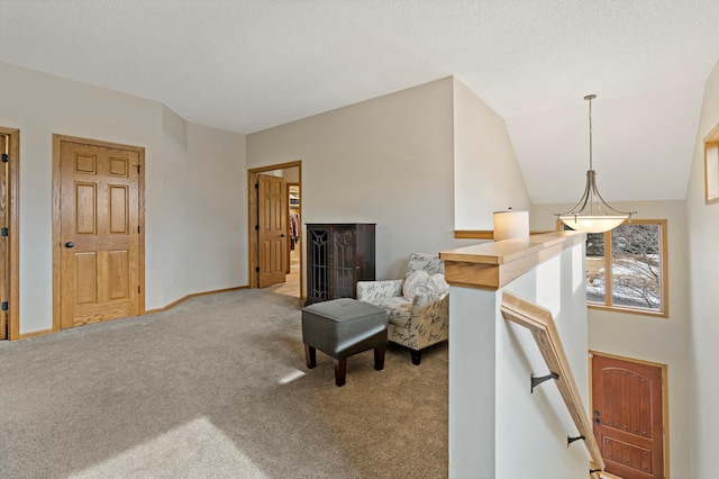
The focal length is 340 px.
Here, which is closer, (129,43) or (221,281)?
(129,43)

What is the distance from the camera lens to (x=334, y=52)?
3113 millimetres

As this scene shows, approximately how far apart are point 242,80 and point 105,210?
2.18 metres

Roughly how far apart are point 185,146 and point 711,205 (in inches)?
254

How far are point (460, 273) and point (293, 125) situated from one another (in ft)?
15.8

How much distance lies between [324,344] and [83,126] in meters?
3.71

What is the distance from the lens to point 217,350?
10.0 feet

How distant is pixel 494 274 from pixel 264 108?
4.48m

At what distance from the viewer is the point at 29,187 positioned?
3469mm

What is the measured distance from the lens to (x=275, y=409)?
2.07 metres

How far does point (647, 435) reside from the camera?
5.41m

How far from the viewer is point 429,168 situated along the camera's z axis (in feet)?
12.4

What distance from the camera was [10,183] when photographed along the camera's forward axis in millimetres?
3363

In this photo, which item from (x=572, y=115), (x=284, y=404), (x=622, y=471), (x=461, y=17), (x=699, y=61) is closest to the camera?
(x=284, y=404)

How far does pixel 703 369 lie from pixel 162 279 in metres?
6.54

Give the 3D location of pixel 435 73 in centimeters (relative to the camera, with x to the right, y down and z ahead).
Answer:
(78, -171, 354)

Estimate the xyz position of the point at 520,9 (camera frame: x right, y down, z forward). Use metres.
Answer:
(1.16, -1.65, 2.47)

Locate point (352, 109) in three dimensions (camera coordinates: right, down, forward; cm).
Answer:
(-9, -168, 445)

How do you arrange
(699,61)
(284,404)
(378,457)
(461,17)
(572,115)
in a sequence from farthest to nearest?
(572,115) → (699,61) → (461,17) → (284,404) → (378,457)

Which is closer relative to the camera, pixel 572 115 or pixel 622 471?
pixel 572 115

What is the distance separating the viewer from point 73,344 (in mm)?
3213

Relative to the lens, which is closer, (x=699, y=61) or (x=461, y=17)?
(x=461, y=17)

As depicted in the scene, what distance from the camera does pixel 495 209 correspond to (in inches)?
185
